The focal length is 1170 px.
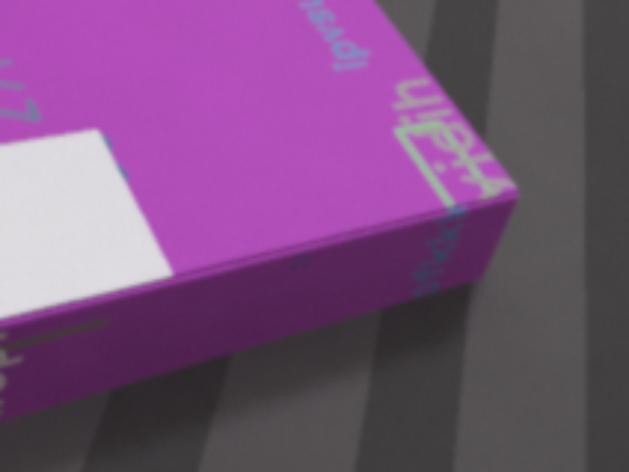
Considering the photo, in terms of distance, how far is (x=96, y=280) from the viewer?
0.202m

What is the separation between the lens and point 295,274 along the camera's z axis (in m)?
0.221

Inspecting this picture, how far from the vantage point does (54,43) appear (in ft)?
0.788

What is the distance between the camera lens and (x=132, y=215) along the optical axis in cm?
21.3

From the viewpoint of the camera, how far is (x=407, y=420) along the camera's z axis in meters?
0.228
